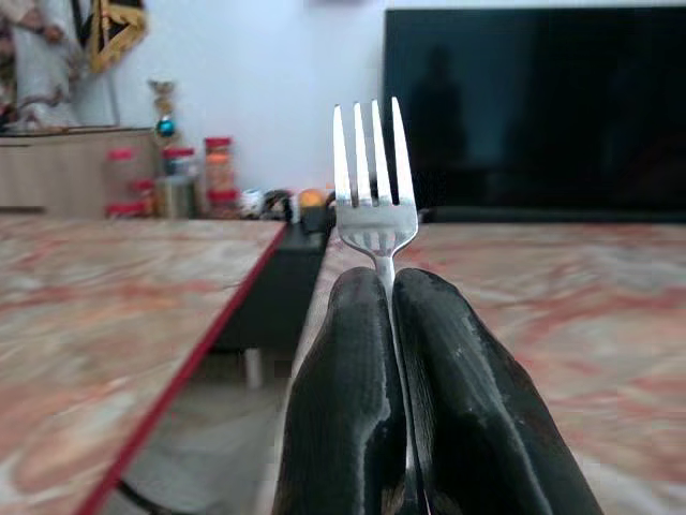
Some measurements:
* **the fork located at (375, 222) observed depth (centimeters):** 12.5
* **real distance point (360, 144) to the fork located at (375, 222) (centimeters):** 4.2
* **point (204, 294) observed depth (centimeters):** 54.5
* **sensor-to-point (408, 195) distance (centimeters):** 12.9
* **distance from camera to point (588, 292) (centimeters):** 52.7
* **point (591, 362) or point (179, 187) farther away:** point (179, 187)
* **Euclidean distance point (204, 294) to point (591, 362) (centimeters):** 42.9
